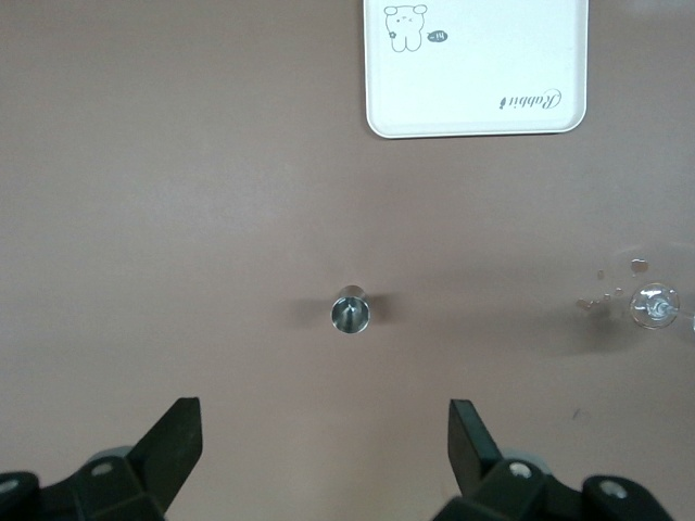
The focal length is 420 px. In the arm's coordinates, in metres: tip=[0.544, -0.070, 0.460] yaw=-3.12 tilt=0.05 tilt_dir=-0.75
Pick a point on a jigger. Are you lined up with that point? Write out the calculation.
Jigger: at (351, 314)
Spot straight below the gripper: (352, 298)
Gap right in the image ≈ -0.002 m
Gap up in the image ≈ -0.018 m
Image right, in the arm's axes = (cos(yaw), sin(yaw)) = (cos(-3.12), sin(-3.12)) = (-1.000, -0.022)
Image up, in the arm's axes = (-sin(yaw), cos(yaw)) = (0.022, -1.000)
Move = gap right · image right + gap up · image up = -0.002 · (-1.000, -0.022) + (-0.018) · (0.022, -1.000) = (0.002, 0.018) m
Target = tip + move = (0.544, -0.070) + (0.002, 0.018) = (0.546, -0.052) m
Distance to move = √(0.002² + 0.018²) = 0.018 m
Lined up (within 0.02 m)? 0.018 < 0.02, so yes
